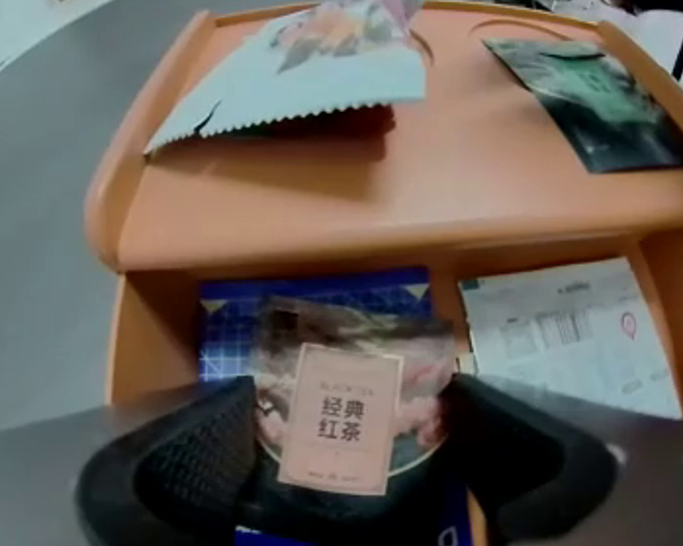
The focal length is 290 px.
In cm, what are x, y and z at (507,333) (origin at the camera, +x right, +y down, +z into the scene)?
(6.8, 2.6, 11.1)

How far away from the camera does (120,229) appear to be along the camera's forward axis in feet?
0.23

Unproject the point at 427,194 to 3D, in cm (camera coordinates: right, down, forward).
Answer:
(2.2, -2.0, 7.1)

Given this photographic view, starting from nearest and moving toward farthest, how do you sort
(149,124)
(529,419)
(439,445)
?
(529,419)
(149,124)
(439,445)

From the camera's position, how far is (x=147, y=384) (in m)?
0.08

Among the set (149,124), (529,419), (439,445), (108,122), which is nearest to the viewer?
(529,419)

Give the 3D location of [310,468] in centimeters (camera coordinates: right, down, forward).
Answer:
(-1.0, 6.4, 8.9)

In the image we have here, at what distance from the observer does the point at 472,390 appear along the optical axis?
0.250 feet

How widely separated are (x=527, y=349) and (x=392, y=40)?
0.391 ft

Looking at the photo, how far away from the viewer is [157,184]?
2.96 inches

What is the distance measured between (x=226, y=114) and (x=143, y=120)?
34 millimetres

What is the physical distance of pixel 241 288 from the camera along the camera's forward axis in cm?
11.9

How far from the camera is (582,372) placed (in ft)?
0.33

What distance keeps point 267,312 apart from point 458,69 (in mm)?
121

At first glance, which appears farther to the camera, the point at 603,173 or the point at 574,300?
the point at 574,300

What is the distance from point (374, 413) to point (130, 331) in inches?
3.10

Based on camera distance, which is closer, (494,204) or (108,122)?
(494,204)

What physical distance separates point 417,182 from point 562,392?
103mm

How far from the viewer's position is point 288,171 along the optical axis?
2.95 inches

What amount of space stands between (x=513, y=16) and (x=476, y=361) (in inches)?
7.09

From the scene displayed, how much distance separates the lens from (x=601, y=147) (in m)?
0.07

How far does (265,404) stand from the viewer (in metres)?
0.10

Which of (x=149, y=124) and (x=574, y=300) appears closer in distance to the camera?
(x=149, y=124)
